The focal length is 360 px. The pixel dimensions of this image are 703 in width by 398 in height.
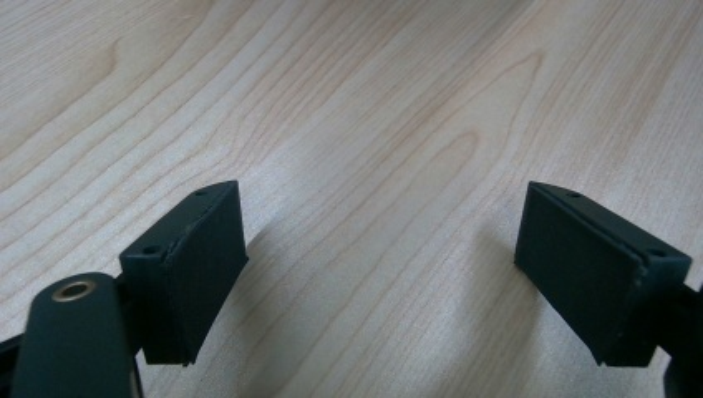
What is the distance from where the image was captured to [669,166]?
11.5 cm

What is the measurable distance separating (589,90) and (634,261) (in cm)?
9.3

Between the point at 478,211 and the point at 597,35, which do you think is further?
the point at 597,35

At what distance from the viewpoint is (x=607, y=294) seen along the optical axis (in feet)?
0.216

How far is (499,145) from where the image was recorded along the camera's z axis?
119mm

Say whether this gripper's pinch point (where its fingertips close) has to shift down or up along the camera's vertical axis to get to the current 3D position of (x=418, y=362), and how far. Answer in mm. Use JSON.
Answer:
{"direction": "down", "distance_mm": 33}

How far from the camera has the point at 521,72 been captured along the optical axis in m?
0.133

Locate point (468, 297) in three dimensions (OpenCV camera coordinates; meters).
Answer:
(0.031, 0.027, 0.097)

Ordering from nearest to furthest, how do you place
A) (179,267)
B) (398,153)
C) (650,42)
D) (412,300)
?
(179,267) → (412,300) → (398,153) → (650,42)

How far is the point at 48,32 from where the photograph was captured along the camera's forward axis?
0.470 ft

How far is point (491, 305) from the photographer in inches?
3.78

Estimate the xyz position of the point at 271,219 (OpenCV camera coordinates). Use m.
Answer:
(-0.024, 0.006, 0.107)

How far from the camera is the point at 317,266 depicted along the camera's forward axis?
10.1cm

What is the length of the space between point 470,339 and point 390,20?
122 millimetres

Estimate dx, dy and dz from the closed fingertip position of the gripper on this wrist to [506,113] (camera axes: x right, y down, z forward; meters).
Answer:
(0.044, -0.037, 0.011)

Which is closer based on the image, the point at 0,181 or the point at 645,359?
the point at 645,359

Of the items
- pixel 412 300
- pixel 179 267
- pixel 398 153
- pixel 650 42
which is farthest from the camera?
pixel 650 42

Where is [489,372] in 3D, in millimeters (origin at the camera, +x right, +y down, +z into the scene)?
(34, 43, 89)

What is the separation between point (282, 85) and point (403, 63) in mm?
46

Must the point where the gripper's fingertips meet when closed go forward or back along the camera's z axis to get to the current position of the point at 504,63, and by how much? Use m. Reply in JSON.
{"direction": "forward", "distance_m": 0.021}

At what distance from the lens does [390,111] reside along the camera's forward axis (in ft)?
0.409

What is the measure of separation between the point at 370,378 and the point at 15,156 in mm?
132

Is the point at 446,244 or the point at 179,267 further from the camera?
the point at 446,244

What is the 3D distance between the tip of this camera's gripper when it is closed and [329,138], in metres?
0.033

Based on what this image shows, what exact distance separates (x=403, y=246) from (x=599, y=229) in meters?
0.048

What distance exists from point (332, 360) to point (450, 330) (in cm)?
3.1

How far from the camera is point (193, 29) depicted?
0.144m
